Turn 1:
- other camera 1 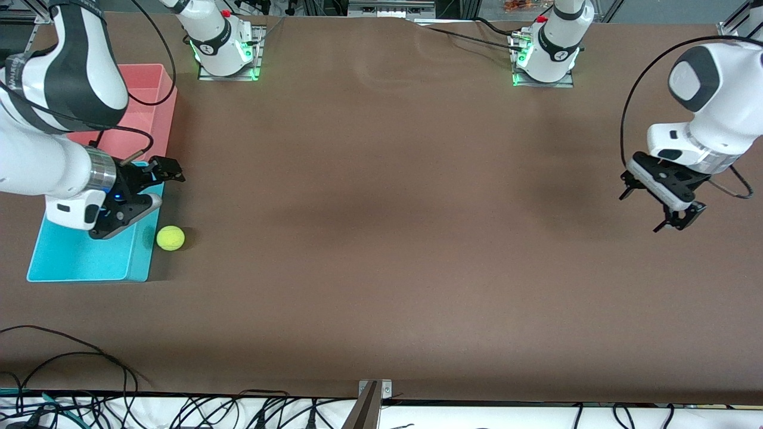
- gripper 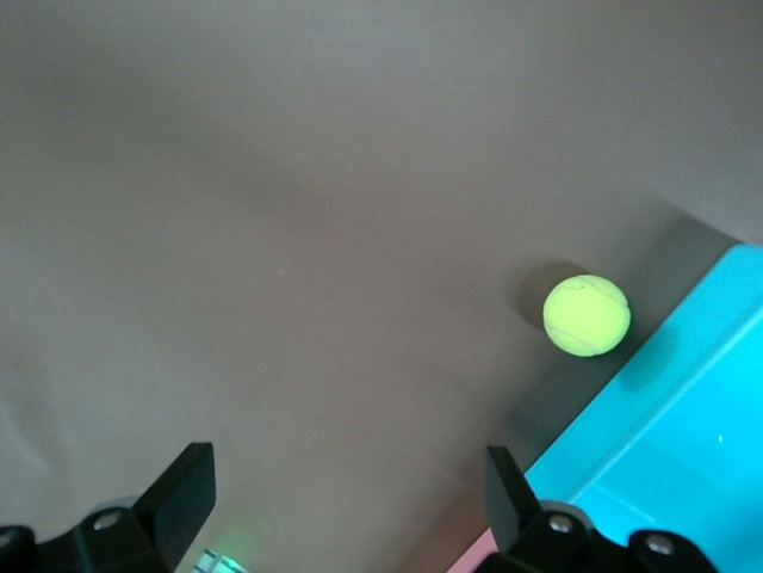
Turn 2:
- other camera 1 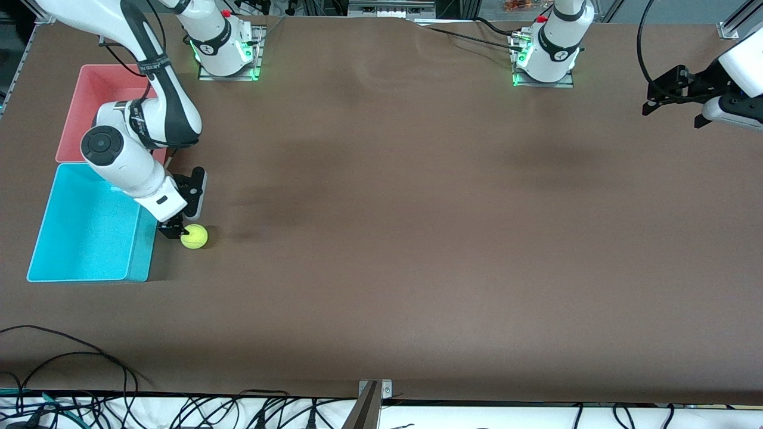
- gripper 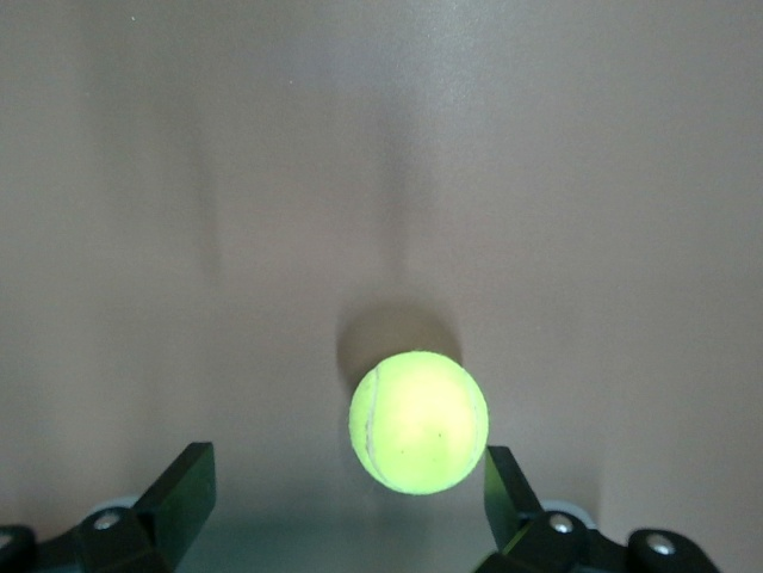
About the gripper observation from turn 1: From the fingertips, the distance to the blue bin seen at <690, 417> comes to 15.6 in.
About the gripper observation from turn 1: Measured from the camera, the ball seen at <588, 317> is 14.4 in away.
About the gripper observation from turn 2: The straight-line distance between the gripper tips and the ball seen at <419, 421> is 1.4 in.
